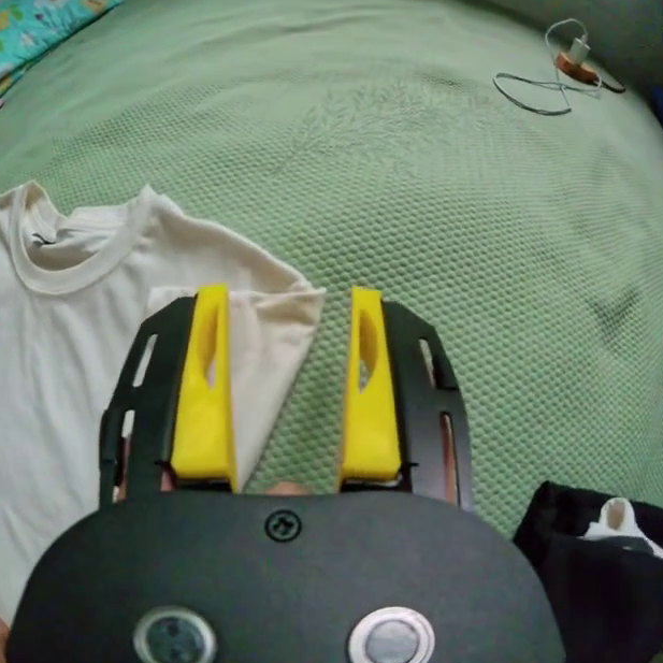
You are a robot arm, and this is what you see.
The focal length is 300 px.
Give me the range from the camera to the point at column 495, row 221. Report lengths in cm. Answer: 28.0 cm
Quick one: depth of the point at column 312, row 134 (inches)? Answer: 11.7 in
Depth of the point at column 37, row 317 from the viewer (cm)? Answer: 21.2 cm
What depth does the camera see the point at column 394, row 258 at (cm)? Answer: 25.8 cm
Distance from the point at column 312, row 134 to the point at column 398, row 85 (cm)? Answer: 19.5 cm
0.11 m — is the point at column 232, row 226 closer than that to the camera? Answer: nope
